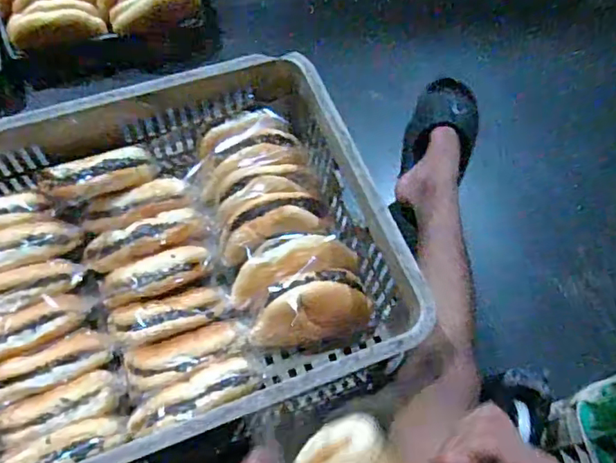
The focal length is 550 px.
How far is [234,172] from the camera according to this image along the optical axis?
2.354ft

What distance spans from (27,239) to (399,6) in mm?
742

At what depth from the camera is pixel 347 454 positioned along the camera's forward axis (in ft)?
0.92

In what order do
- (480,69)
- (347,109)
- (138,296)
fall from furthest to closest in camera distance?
(347,109)
(480,69)
(138,296)

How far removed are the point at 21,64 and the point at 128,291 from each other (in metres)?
0.59

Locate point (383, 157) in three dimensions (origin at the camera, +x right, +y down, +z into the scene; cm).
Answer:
(14.7, -14.3, 105.9)

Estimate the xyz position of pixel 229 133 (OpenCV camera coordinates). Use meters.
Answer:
(-0.107, -0.134, 0.746)

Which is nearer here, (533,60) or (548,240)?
(533,60)

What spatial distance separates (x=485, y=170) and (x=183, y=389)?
672 mm

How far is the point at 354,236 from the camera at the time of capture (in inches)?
28.36

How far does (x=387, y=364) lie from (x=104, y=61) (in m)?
0.77

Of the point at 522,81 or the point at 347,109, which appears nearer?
the point at 522,81

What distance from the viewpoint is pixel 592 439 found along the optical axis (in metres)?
0.65

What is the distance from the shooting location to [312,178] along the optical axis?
740 millimetres

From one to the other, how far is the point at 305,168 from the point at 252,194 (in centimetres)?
8.8

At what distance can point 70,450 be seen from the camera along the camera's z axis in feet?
1.79

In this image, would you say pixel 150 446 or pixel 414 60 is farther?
pixel 414 60

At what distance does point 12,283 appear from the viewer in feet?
2.09

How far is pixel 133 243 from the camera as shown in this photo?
66.1 cm

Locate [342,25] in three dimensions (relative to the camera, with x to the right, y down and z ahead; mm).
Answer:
(67, -403, 1070)

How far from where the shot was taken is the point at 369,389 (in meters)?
0.65

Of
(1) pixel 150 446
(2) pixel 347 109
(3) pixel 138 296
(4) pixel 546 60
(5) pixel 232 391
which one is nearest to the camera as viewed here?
(1) pixel 150 446

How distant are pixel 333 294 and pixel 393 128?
19.41 inches
